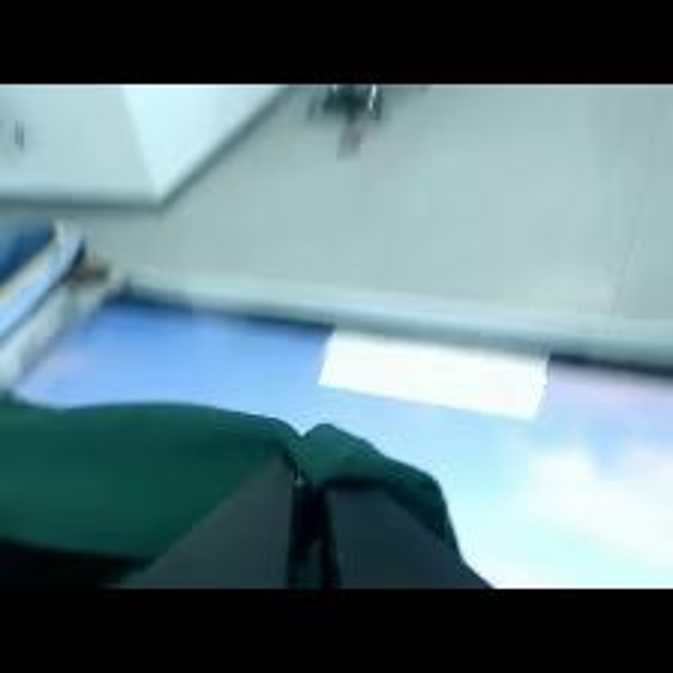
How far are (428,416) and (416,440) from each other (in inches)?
2.23

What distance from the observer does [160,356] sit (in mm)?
1361

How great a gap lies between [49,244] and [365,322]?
0.82m

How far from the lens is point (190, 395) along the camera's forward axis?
124.6cm

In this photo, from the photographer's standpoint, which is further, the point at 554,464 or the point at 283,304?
the point at 283,304

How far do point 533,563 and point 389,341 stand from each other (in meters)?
0.52

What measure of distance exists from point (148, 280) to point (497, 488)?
0.97 meters

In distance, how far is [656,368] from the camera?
1093mm

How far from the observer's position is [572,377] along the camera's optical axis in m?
1.11

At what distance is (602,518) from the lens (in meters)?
0.89

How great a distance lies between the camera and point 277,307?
1413mm

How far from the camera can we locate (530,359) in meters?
1.16

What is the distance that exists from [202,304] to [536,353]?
0.69 metres

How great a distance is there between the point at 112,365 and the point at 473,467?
0.74m

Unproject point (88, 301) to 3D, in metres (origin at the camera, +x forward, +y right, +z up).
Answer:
(1.587, -0.470, 0.165)

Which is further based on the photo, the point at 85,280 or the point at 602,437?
the point at 85,280

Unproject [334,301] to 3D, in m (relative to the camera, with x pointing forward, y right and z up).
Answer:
(1.394, 0.086, 0.145)

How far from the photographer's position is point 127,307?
1.53m

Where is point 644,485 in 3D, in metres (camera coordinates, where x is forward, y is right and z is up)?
(0.925, 0.471, -0.149)

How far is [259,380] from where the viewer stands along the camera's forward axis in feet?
4.08

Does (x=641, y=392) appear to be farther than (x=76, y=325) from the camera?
No
